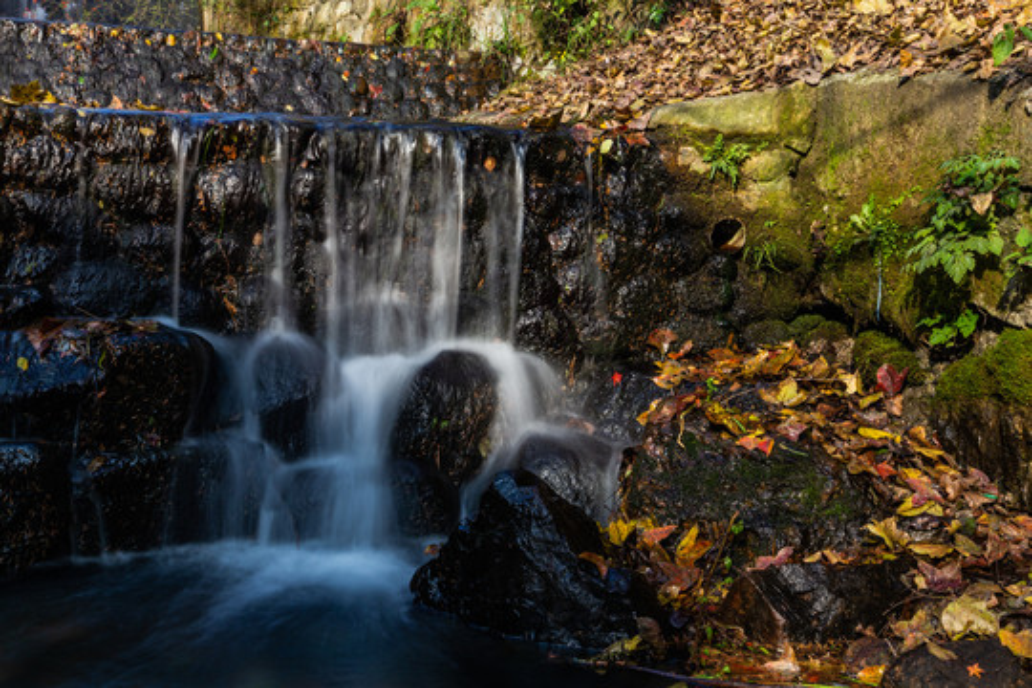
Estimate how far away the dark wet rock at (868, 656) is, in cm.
298.8
